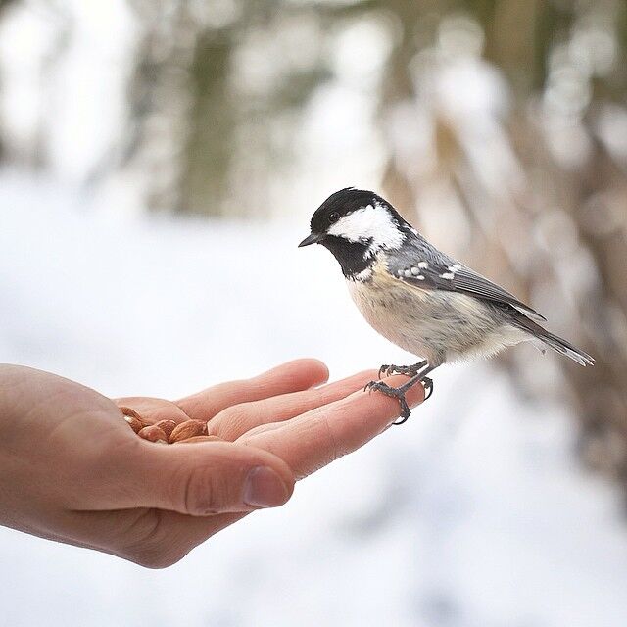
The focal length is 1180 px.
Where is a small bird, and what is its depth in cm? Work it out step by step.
Position in the image: (419, 293)
Edges: (313, 214), (590, 363)
Span in the image = sqrt((590 - 313)^2 + (363 - 214)^2) = 315 px
True span ≈ 10.0 cm
Distance from the camera = focal length * true span / span in the image = 1180 * 10.0 / 315 = 37.5 cm
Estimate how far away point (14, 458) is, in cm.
32.4
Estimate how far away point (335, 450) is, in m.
0.330
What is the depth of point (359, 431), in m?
0.335
